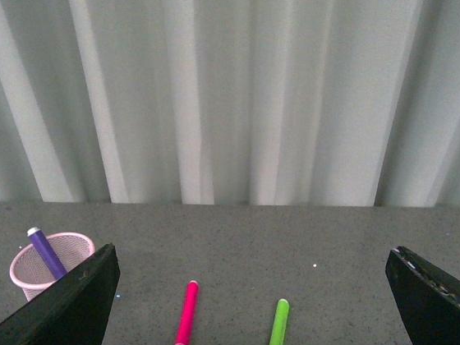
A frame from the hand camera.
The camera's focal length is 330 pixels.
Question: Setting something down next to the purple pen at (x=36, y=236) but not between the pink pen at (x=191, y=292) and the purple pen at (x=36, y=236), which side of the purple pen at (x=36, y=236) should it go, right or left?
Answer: left

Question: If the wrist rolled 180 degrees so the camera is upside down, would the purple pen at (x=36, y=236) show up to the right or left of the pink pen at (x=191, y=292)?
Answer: right

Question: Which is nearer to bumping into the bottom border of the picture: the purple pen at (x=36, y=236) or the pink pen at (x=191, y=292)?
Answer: the pink pen

